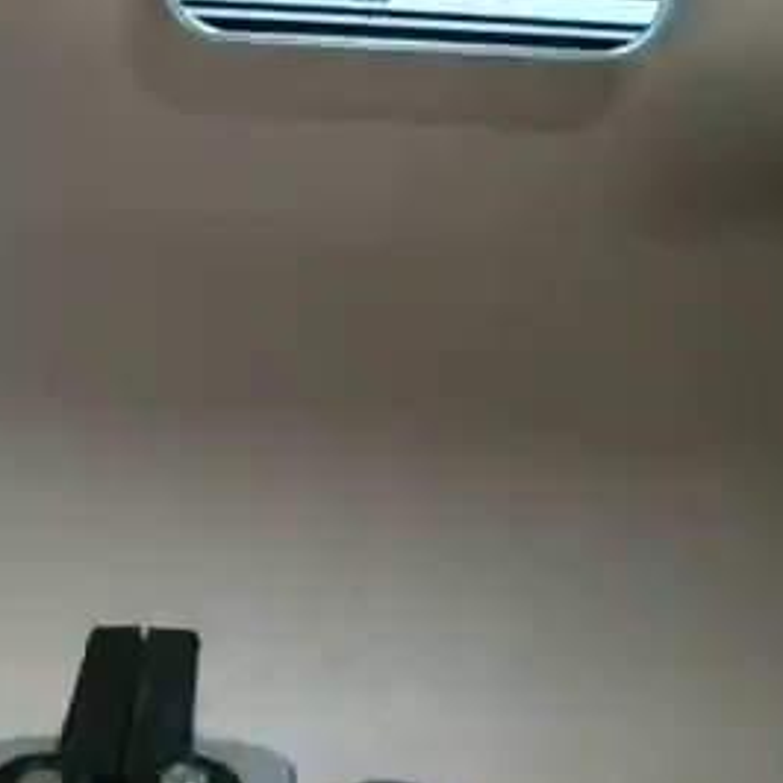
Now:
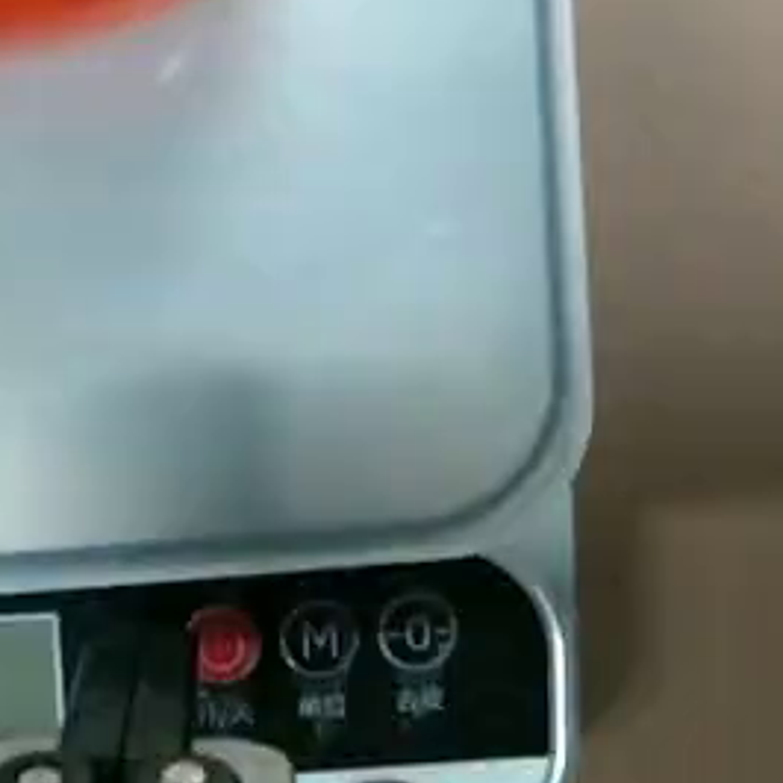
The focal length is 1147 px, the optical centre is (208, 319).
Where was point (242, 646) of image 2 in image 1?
out of view
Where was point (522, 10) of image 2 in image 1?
out of view
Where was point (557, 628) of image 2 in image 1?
out of view
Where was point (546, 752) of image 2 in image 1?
out of view
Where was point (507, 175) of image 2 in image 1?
out of view
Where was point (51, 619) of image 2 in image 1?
out of view
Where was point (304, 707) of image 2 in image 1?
out of view
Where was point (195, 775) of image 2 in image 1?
on the gripper
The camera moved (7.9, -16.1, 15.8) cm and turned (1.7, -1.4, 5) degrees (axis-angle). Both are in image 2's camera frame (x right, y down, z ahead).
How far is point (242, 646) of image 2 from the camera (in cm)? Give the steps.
Same point in image 1: out of view, so can't triangulate
Depth ≈ 16.8 cm
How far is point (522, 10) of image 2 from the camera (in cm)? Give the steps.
Same point in image 1: out of view, so can't triangulate
Depth ≈ 14.9 cm
